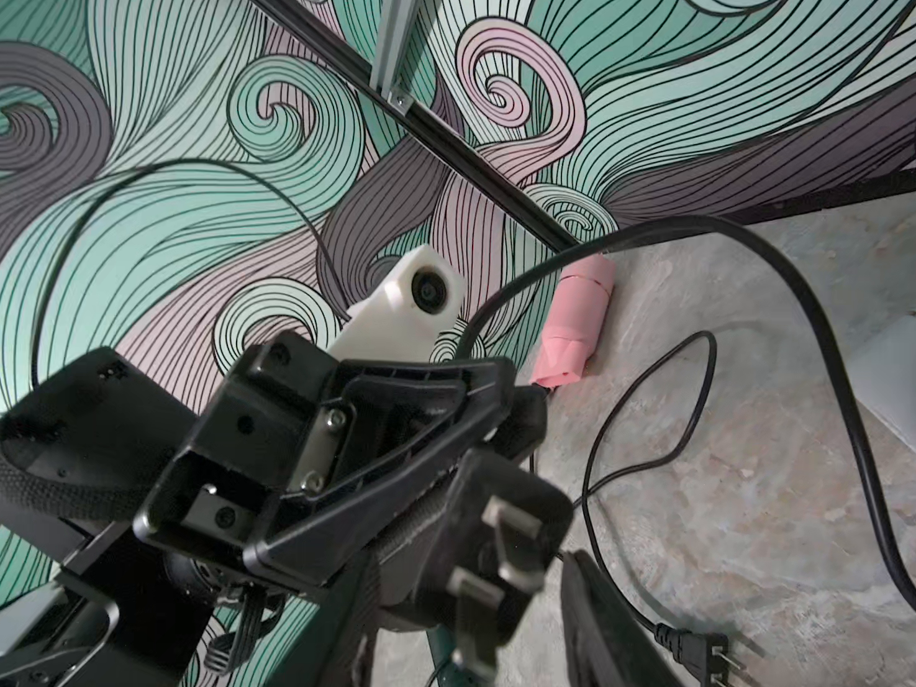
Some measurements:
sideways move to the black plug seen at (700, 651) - Right by 132 millimeters
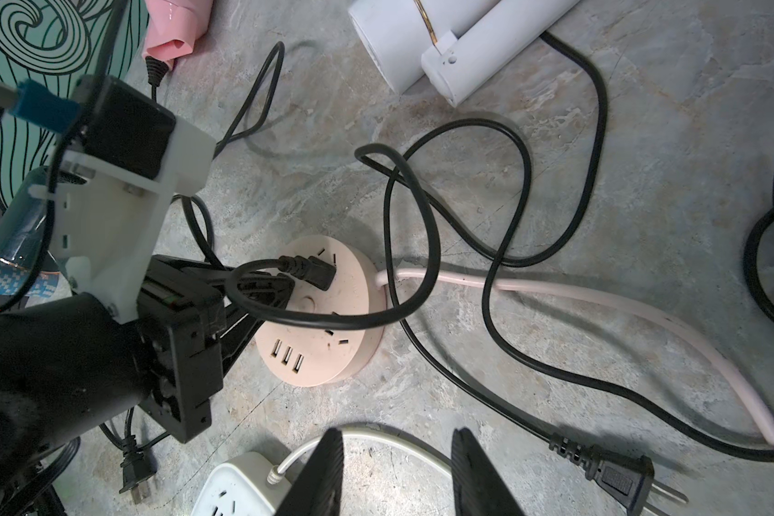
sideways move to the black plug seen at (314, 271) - Left by 56 millimeters
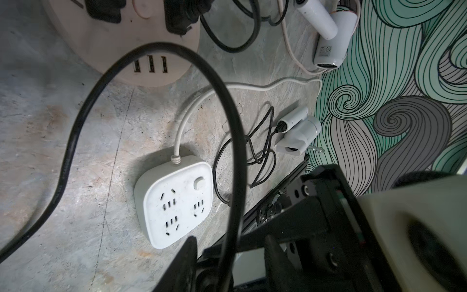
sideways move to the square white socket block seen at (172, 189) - Left by 67 millimeters
